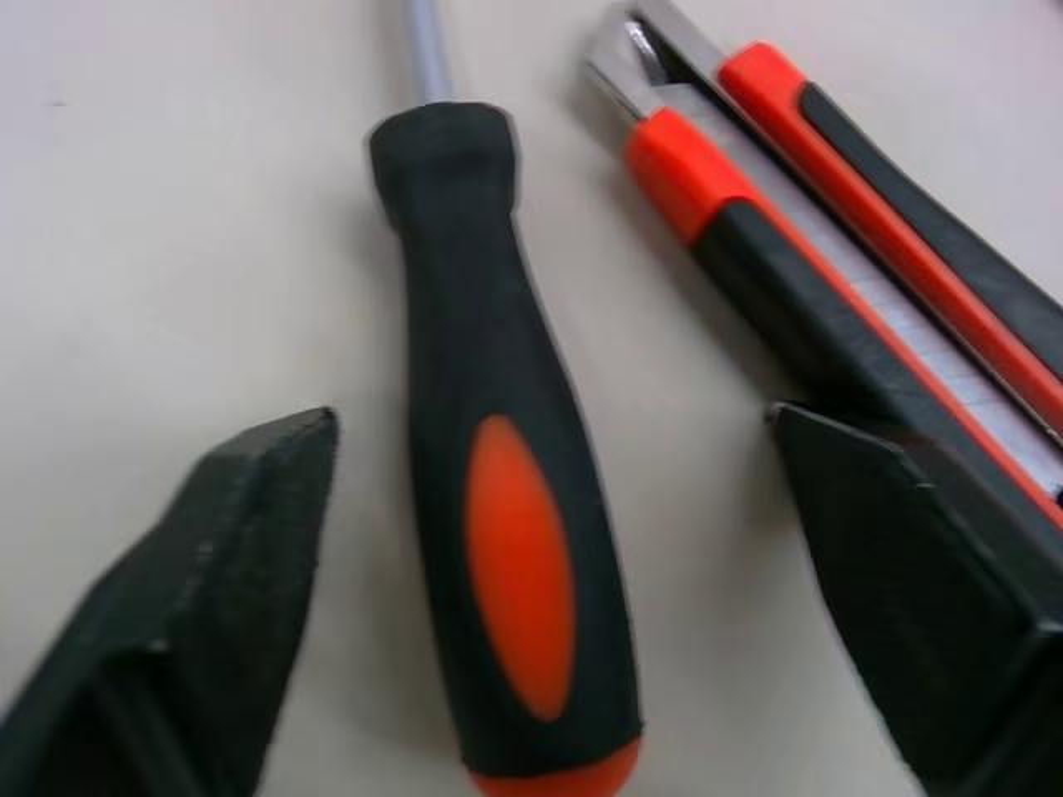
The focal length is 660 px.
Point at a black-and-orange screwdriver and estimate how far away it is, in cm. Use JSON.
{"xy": [507, 548], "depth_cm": 8.1}
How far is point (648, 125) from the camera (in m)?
0.105
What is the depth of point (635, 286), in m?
0.107
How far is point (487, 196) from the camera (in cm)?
9.8
